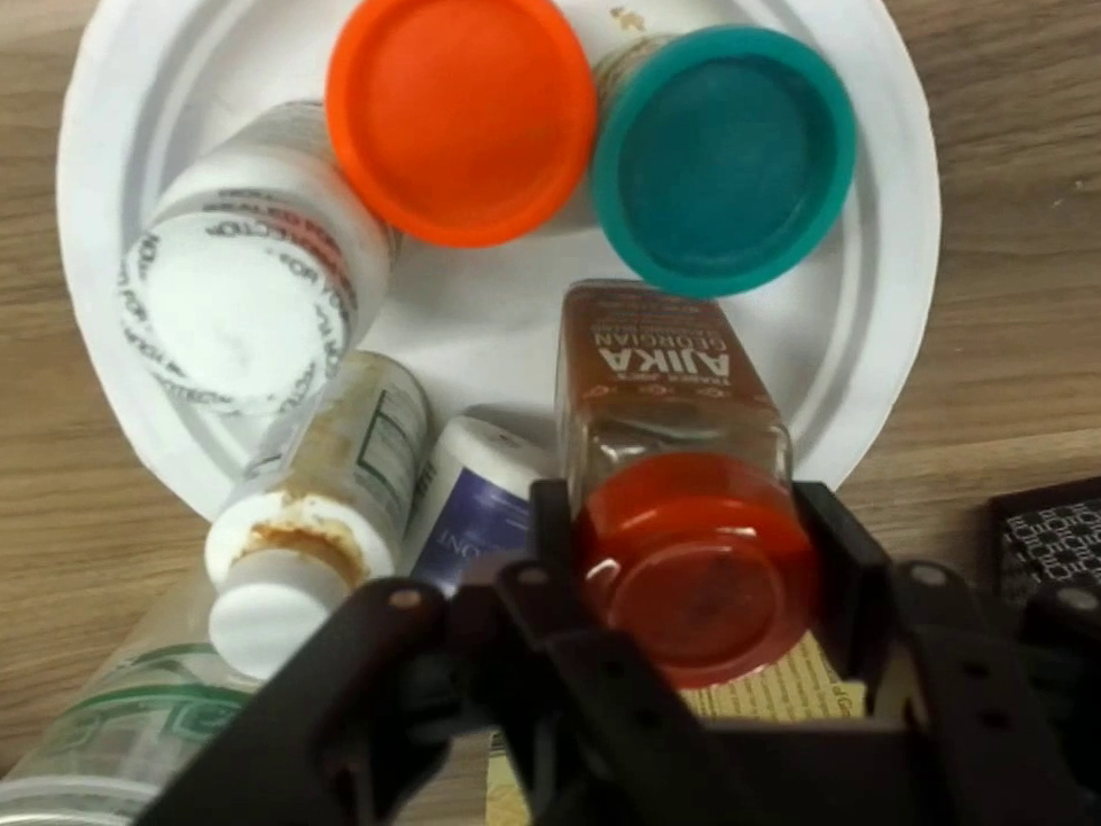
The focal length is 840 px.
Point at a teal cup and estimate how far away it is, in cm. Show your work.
Position in the image: (724, 162)
Edge pixels: (610, 115), (841, 209)
Apparent size = √((841 - 610)² + (209 - 115)²) = 249 px
True size ≈ 4.9 cm
Distance from the camera = focal length · true size / apparent size = 840 · 4.9 / 249 = 16.5 cm
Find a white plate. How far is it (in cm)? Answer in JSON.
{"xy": [908, 195], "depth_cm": 19.9}
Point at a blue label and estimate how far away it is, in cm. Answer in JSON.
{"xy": [479, 505], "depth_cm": 21.4}
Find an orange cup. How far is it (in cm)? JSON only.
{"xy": [460, 116], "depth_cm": 15.8}
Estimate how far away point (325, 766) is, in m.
0.087
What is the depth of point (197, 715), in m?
0.209
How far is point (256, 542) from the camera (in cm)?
17.5
